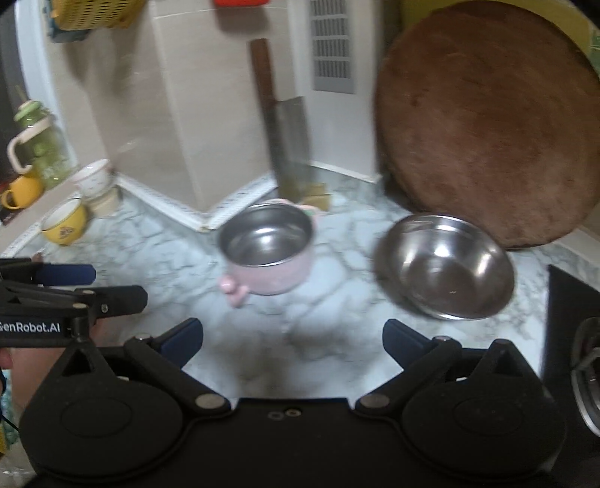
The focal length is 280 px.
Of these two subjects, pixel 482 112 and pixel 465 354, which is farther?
pixel 482 112

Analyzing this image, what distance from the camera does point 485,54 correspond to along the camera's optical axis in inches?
8.43

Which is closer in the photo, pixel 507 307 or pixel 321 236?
pixel 507 307

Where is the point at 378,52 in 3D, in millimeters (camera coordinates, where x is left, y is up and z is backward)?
(-123, 301, -318)

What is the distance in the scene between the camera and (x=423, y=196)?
41.6 centimetres

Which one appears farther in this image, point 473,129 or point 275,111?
point 275,111

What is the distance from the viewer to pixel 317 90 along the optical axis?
0.413 metres

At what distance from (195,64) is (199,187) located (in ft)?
0.568

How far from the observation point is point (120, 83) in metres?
0.325

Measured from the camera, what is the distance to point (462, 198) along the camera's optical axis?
371mm

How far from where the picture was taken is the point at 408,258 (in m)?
0.369

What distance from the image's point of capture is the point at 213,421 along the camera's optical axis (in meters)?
0.050

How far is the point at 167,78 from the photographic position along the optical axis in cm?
25.7

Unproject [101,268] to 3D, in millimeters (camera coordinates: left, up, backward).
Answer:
(373, -22, -444)

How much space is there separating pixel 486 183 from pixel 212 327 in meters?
0.433

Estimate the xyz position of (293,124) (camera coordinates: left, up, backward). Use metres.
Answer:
(0.004, 0.221, -0.432)

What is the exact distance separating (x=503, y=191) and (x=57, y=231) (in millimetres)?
856

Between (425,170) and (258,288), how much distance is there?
302 mm

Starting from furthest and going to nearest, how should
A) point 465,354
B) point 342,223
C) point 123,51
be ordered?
point 342,223 > point 123,51 > point 465,354

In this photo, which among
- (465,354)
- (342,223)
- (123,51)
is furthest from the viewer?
(342,223)

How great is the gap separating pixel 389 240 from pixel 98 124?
2.338 ft

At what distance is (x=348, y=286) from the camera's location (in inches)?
14.47

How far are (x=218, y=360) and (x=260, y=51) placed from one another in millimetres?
415
